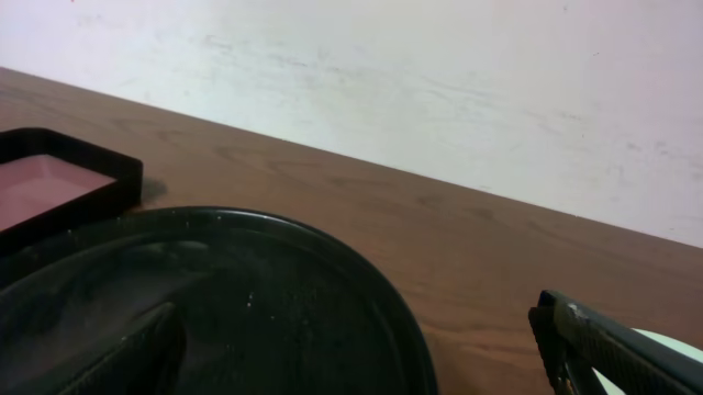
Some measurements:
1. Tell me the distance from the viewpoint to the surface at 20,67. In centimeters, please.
approx. 73.8 cm
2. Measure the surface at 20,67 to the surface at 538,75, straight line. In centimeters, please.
approx. 99.1 cm
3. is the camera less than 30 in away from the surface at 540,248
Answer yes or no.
yes
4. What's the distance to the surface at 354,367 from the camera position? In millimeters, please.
approx. 270 mm
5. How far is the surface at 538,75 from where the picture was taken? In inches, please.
approx. 20.1 in
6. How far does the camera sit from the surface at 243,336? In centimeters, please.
approx. 27.8 cm
